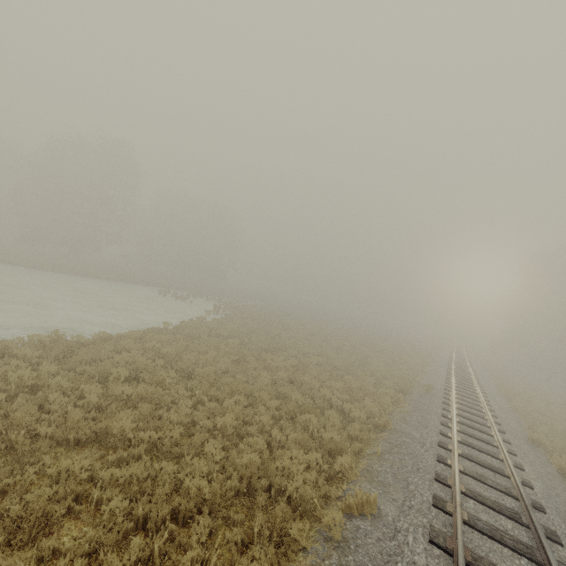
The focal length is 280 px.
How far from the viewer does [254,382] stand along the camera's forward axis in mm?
12188

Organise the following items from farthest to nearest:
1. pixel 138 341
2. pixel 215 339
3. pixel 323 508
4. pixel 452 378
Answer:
pixel 452 378 > pixel 215 339 > pixel 138 341 > pixel 323 508

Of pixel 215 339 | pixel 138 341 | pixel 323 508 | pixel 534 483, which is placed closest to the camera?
pixel 323 508

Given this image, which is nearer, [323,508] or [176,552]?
[176,552]

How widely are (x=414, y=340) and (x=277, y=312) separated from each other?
26.5m

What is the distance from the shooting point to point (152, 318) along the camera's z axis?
20875 millimetres

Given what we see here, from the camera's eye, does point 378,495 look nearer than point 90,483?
No

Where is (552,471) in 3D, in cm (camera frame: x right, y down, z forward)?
(964, 676, 1013)

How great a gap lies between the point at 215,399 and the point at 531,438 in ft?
45.8

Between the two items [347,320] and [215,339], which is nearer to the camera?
[215,339]

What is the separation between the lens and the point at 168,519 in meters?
4.86

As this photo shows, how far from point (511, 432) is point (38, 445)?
1754 cm

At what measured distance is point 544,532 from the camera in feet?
20.7

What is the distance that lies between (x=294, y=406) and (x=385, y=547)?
600 centimetres

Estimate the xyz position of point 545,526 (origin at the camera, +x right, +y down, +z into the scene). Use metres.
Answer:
(6.06, 5.63, 6.54)

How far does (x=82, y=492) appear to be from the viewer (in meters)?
4.98

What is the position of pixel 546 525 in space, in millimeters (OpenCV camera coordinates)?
(6238, 5737, 6688)

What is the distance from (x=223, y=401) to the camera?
33.2 feet

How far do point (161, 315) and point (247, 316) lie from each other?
9.18 meters
